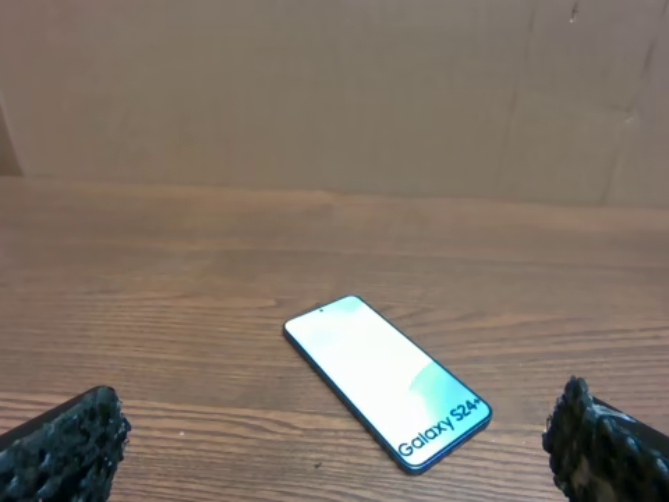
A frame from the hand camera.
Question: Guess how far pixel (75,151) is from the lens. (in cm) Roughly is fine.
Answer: Around 62 centimeters.

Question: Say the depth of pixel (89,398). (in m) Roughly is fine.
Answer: I'd say 0.09 meters.

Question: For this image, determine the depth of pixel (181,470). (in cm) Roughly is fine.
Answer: About 27 centimeters.

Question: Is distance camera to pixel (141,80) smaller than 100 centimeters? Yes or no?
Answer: yes

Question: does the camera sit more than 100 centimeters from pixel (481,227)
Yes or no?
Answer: no

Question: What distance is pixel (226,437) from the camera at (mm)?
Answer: Around 286 millimeters.

